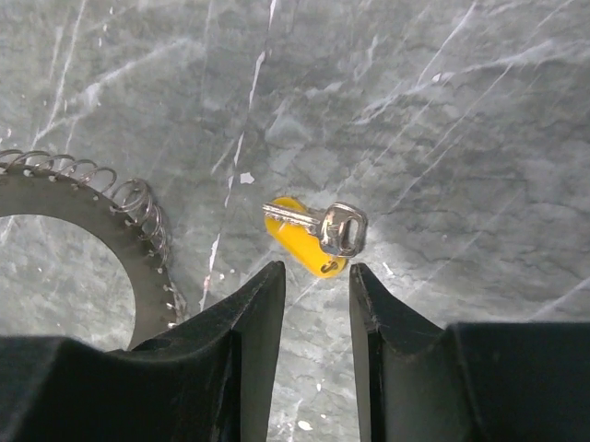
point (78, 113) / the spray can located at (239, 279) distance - Can't see any spray can
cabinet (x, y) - Not found
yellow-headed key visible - YES
